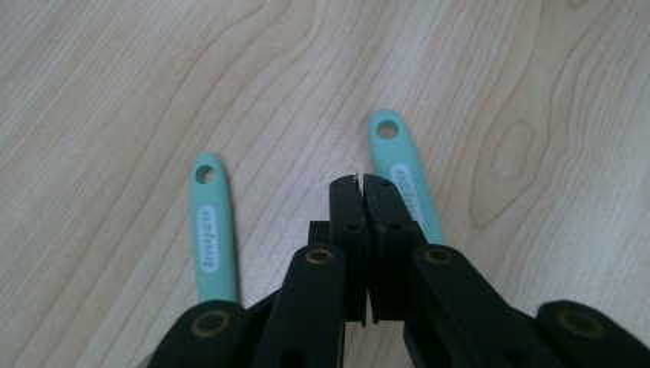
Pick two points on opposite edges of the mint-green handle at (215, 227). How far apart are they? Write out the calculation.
Physical span ≈ 1.4 cm
Edge pixels: (191, 229), (231, 226)
Span in pixels = √((231 - 191)² + (229 - 226)²) = 40 px
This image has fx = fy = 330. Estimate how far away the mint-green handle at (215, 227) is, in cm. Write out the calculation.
Distance = focal length × physical span / span in pixels = 330 × 1.4 / 40 = 11.5 cm
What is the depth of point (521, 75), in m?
0.13
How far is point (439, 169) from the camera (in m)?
0.12
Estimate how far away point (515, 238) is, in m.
0.12
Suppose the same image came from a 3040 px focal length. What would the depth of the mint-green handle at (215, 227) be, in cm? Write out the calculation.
Distance = focal length × physical span / span in pixels = 3040 × 1.4 / 40 = 106.4 cm
